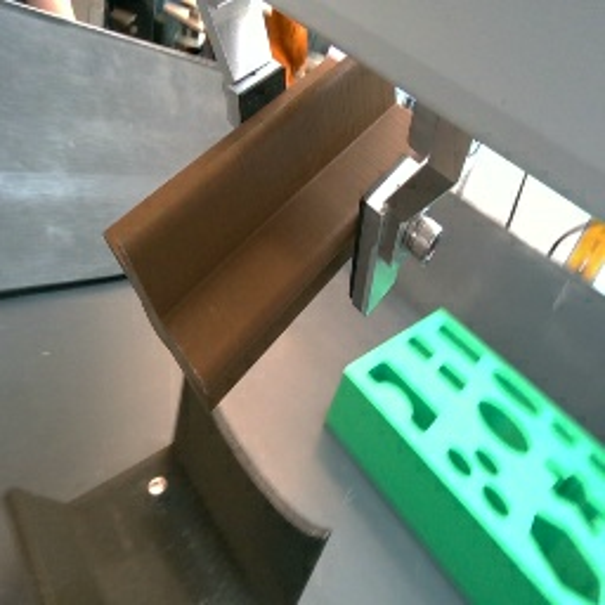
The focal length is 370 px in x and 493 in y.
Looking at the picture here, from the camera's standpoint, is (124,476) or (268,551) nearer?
(268,551)

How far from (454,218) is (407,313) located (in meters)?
0.125

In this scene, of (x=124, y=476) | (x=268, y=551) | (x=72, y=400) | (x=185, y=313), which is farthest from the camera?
(x=72, y=400)

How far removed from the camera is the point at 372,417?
31.2 cm

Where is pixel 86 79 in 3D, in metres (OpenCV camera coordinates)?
(-0.218, -0.174, 0.380)

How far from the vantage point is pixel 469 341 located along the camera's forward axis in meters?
0.460

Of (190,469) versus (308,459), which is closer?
(190,469)

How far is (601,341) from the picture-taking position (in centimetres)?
44.8

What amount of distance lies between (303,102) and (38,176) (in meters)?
0.307

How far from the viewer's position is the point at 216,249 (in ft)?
0.425

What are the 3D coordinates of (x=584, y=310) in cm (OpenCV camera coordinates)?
(36.3, 0.8, 45.8)

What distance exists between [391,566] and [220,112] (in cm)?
45.4

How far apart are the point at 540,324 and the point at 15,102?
0.617 metres

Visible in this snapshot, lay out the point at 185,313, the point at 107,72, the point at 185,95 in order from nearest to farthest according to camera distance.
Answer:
the point at 185,313 → the point at 107,72 → the point at 185,95

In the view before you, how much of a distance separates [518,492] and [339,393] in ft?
0.512

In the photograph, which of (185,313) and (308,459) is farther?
(308,459)

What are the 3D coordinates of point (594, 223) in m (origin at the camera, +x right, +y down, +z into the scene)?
(0.393, -0.078, 0.481)

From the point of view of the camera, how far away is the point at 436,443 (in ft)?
0.987

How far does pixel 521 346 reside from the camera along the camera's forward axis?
49.4 centimetres

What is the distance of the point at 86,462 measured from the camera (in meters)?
0.243

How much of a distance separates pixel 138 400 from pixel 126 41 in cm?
32.2

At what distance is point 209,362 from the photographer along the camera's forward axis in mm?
116

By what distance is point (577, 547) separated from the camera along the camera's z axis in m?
0.281
